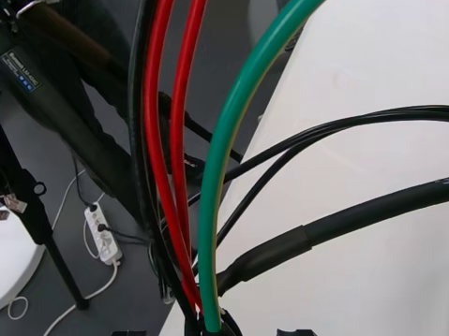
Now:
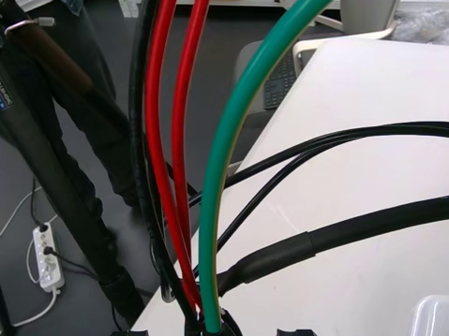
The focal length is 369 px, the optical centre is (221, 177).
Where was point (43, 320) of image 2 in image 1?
[110, 290]
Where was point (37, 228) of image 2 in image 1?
[87, 209]
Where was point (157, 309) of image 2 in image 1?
hidden
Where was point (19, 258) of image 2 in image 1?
[77, 239]
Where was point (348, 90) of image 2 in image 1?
[369, 7]
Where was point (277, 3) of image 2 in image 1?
out of view
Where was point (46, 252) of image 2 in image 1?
[100, 229]
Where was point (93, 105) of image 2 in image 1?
[114, 77]
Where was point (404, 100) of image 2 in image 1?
[433, 4]
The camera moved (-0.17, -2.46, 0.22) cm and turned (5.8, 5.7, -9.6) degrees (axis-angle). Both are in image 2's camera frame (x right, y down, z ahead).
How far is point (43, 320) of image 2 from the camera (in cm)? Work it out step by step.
In image 1: (110, 290)
Lens distortion: small
Corrected for the turn = (110, 290) rotated by (-5.8, -5.7, 9.6) degrees = (42, 312)
Parallax in y = 312 - 320 = -8 px, too small to triangulate
Depth by eye ~ 100.8 cm
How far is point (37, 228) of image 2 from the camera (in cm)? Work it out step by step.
In image 1: (87, 209)
Lens distortion: small
Corrected for the turn = (87, 209) rotated by (-5.8, -5.7, 9.6) degrees = (35, 222)
Parallax in y = 222 - 228 = -6 px, too small to triangulate
Depth by eye ~ 125.7 cm
